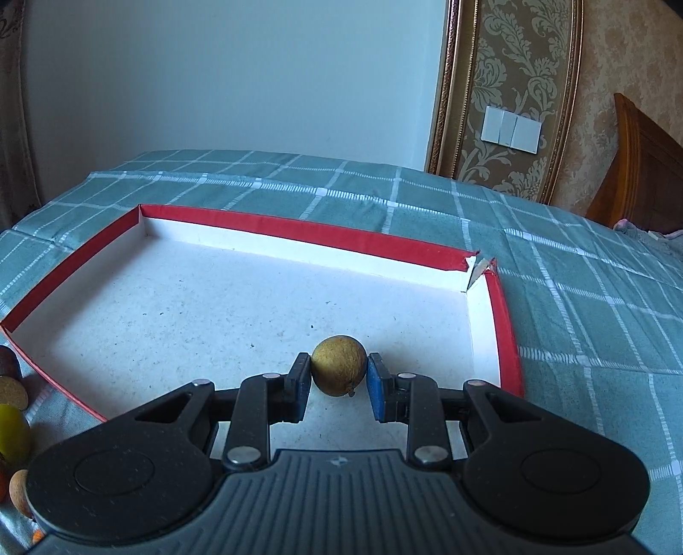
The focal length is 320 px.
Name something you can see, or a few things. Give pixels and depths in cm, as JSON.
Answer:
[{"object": "small round brown fruit", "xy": [339, 364], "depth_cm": 13.2}, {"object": "red tray", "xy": [298, 232], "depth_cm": 25.1}]

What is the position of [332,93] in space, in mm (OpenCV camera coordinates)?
(-14, -457, 668)

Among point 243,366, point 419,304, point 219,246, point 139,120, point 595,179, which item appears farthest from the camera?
point 595,179

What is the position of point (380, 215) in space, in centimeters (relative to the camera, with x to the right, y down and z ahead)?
(4.8, -7.8, 35.3)

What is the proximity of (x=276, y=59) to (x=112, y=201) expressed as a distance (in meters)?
0.515

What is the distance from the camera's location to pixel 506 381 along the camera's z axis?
0.485 feet

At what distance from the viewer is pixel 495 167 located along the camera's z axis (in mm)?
701

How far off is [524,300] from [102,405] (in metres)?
0.325

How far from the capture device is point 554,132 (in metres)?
0.633

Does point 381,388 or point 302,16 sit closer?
point 381,388

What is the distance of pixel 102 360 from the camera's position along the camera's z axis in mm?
160

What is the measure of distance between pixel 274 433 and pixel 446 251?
177mm

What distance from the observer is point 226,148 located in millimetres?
735

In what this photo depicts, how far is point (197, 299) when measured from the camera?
8.44 inches

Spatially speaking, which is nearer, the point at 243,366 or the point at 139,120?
the point at 243,366

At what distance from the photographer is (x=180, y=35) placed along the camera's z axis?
0.538 m

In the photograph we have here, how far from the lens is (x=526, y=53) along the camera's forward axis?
1.690ft

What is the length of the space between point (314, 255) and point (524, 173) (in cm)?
73.7
